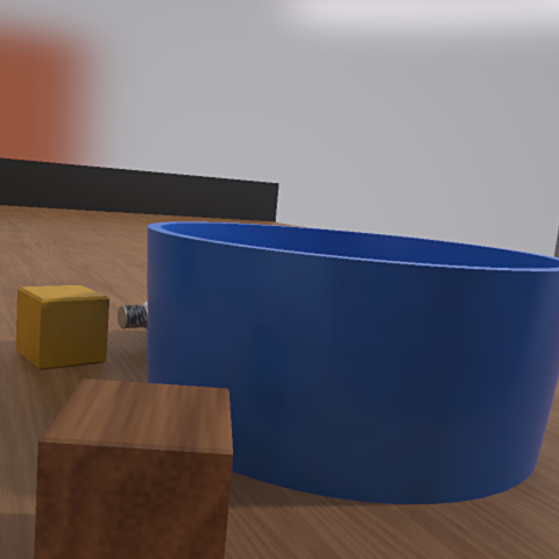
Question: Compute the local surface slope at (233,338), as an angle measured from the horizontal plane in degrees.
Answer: 86 degrees

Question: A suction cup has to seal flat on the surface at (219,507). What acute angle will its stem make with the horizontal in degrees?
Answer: 0 degrees

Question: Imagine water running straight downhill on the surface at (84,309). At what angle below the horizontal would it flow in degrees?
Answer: 90 degrees

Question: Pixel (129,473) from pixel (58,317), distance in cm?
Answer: 15 centimeters

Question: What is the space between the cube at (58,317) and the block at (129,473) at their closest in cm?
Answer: 11 centimeters

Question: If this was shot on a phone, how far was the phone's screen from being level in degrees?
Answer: 82 degrees

